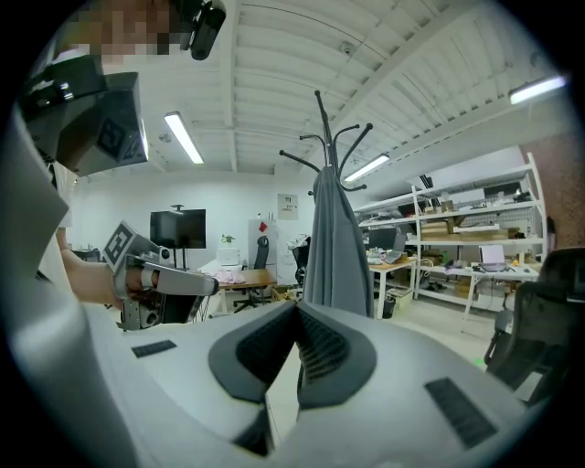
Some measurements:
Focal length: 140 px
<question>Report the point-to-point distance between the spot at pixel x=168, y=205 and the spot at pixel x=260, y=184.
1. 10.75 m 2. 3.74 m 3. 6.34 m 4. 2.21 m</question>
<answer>4.</answer>
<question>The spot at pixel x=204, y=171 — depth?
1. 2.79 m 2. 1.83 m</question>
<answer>1.</answer>
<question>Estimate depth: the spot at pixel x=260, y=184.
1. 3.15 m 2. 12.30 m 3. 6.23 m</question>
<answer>1.</answer>
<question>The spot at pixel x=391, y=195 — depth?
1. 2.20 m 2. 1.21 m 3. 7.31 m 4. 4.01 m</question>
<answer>4.</answer>
